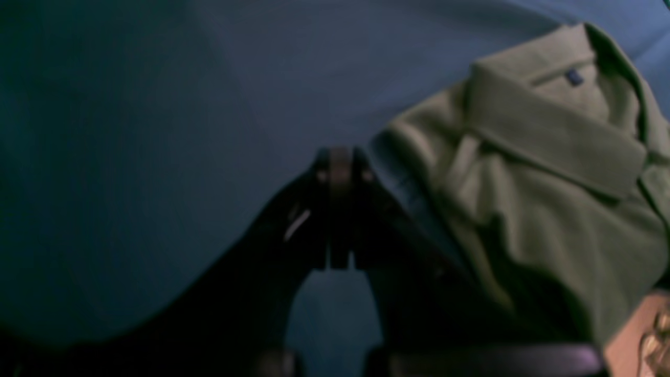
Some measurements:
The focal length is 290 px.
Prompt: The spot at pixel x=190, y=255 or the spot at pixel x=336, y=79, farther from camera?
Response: Probably the spot at pixel x=336, y=79.

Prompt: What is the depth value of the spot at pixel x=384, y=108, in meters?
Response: The spot at pixel x=384, y=108 sits about 0.203 metres away.

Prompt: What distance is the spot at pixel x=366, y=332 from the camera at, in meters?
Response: The depth is 0.186 metres.

